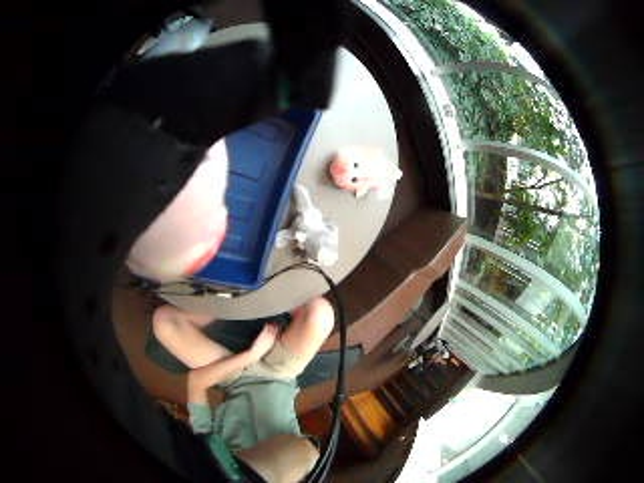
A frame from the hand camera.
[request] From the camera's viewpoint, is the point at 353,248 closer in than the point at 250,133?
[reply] no
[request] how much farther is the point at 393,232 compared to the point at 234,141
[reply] 99.9 cm
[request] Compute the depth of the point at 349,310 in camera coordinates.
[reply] 86.0 cm
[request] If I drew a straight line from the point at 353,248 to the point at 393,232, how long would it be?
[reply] 90.3 cm
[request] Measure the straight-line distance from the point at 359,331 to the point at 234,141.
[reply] 105.5 cm
